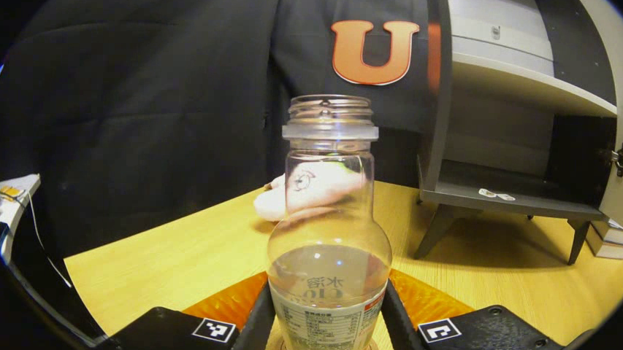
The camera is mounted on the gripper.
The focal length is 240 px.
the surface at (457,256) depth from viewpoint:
33 centimetres
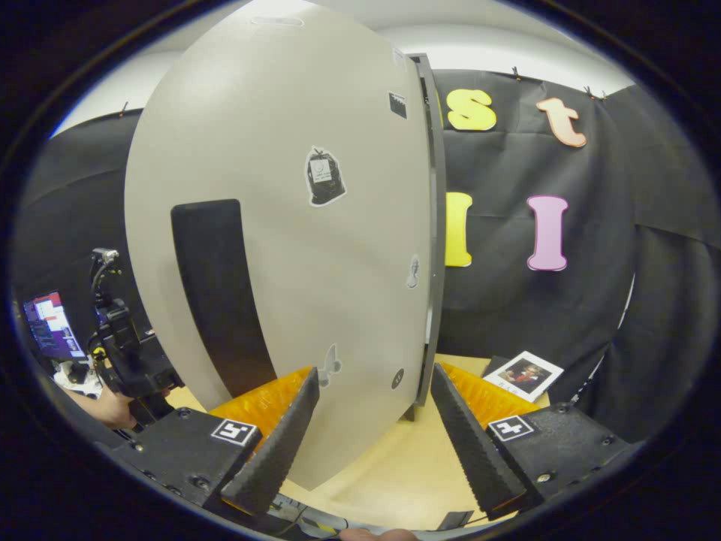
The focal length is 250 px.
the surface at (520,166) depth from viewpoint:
65 centimetres
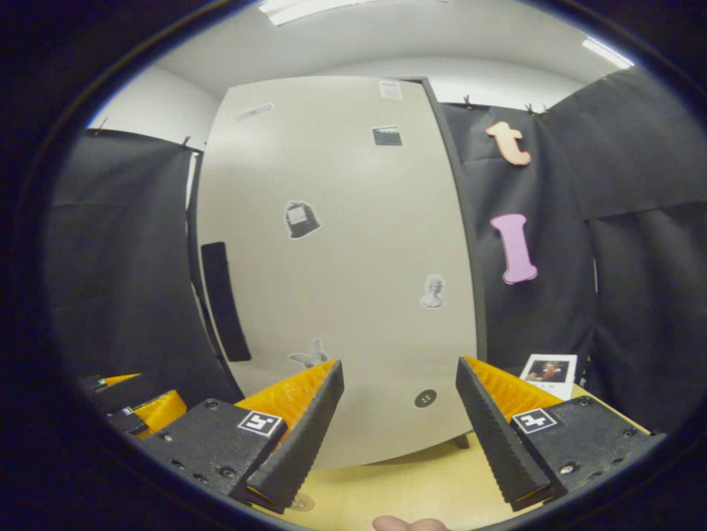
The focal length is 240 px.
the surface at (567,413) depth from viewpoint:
4 centimetres
